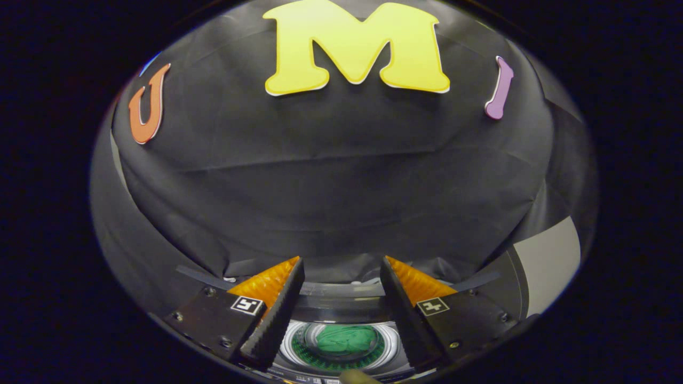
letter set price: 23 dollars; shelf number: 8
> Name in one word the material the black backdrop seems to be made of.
Fabric
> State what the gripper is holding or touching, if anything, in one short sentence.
The gripper's jaws are open and do not appear to be holding anything.
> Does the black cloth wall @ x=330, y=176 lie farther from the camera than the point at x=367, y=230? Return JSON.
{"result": false}
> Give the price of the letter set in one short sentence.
The letter set costs 23 dollars.
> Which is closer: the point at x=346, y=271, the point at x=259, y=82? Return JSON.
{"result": "point at x=259, y=82"}
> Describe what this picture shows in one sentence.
A fisheye view past two open gripper fingers shows a wrinkled black cloth with an orange U, a yellow M and a purple letter-shaped piece on it, and a green object in a round shape at the bottom.
